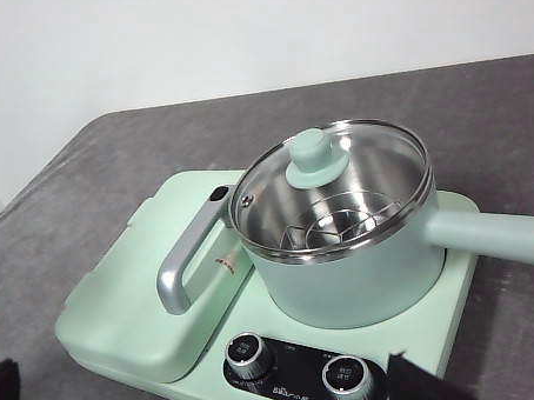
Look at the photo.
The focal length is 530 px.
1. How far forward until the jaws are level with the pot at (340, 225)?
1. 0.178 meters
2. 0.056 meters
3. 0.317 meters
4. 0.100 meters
3. 0.317 meters
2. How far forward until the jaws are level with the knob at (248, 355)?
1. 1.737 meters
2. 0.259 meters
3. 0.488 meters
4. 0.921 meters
2. 0.259 meters
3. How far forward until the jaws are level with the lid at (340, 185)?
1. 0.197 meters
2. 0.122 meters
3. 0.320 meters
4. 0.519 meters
3. 0.320 meters
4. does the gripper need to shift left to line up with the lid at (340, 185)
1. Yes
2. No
2. No
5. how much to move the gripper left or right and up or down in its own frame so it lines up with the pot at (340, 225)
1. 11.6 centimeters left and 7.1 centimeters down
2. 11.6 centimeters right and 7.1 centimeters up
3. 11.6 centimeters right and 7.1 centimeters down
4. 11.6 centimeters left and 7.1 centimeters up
3. 11.6 centimeters right and 7.1 centimeters down
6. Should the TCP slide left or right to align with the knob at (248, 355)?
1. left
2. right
2. right
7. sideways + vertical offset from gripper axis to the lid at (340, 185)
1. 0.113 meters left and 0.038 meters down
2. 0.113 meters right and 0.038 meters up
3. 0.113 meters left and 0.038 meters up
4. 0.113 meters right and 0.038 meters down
4. 0.113 meters right and 0.038 meters down
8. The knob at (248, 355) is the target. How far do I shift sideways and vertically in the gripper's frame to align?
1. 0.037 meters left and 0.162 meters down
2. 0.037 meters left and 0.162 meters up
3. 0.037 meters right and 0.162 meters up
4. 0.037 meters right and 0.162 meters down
4. 0.037 meters right and 0.162 meters down
